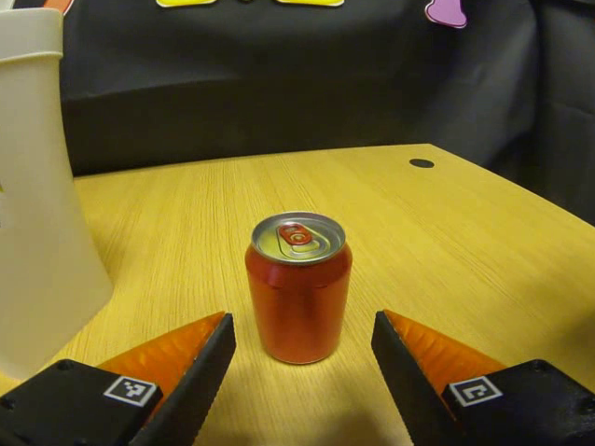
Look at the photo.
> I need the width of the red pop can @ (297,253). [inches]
Somewhere near 2.1 inches.
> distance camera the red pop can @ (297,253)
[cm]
Approximately 14.8 centimetres.
